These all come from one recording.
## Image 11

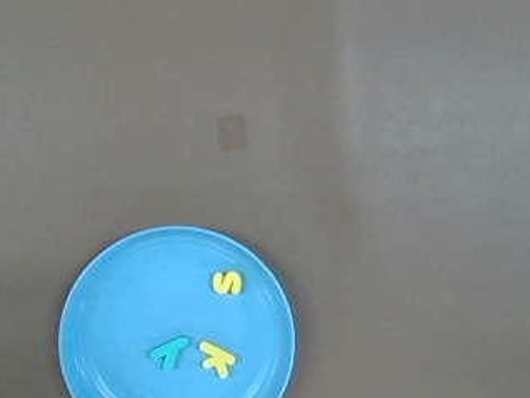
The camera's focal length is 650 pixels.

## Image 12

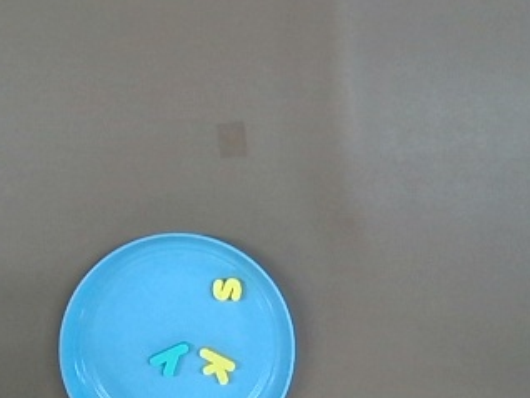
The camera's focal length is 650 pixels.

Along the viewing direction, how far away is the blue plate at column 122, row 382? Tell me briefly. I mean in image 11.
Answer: 21.7 in.
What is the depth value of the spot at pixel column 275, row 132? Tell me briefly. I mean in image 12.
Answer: Looks like 22.3 in.
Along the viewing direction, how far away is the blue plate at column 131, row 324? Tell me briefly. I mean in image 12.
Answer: It's 21.8 in away.
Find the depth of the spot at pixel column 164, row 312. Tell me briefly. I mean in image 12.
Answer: About 21.9 in.
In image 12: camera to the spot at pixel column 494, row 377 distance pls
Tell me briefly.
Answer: 22.9 in from the camera.
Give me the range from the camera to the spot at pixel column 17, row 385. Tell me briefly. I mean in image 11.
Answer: That's 21.7 in.
